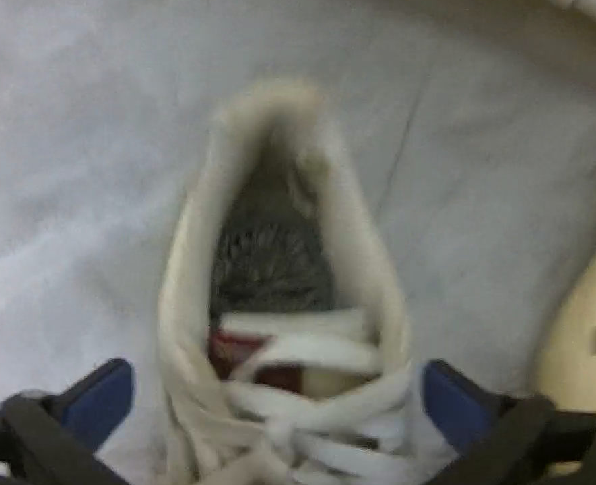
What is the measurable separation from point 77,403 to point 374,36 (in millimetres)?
302

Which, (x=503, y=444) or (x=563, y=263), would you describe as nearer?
(x=503, y=444)

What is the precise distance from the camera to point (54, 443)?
7.2cm

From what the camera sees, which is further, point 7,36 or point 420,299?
point 7,36

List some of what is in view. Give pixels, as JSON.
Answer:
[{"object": "laced sneaker", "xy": [279, 314]}]

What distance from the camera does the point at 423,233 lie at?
0.266m

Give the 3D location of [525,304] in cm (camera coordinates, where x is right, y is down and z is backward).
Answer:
(12.7, 3.4, -25.6)

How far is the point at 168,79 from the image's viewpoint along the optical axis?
29.8 centimetres

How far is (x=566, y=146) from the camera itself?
300 millimetres

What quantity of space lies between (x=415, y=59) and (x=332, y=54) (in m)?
0.057

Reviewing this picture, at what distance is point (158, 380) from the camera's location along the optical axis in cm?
22.9

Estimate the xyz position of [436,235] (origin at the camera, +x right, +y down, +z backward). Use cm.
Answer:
(7.5, -0.4, -26.6)

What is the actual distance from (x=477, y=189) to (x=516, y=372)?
10.7 cm

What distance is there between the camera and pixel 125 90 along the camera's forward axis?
29.3 centimetres

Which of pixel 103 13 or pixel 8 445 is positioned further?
pixel 103 13

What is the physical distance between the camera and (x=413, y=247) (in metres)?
0.263

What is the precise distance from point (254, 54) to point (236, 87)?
0.098ft

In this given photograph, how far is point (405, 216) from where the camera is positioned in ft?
0.883
